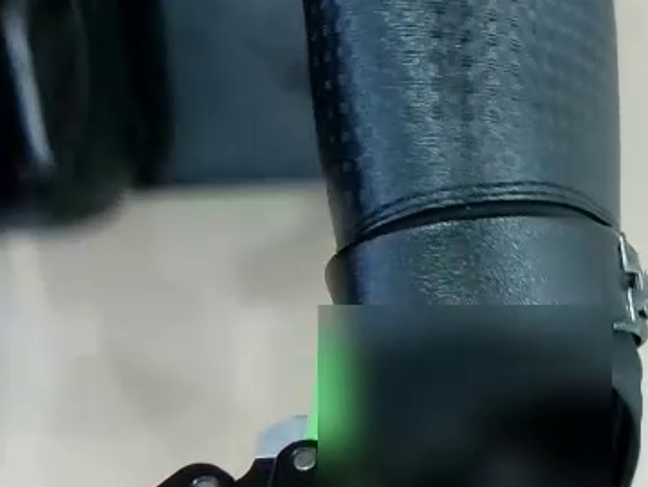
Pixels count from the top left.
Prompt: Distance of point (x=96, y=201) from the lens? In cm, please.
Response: 24.6 centimetres

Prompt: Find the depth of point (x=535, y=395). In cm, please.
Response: 9.6 centimetres

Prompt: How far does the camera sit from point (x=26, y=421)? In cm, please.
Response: 36.8 centimetres

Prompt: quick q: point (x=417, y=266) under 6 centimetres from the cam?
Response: No

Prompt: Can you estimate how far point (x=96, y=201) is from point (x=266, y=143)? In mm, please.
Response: 78 millimetres

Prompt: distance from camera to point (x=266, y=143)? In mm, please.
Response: 282 millimetres

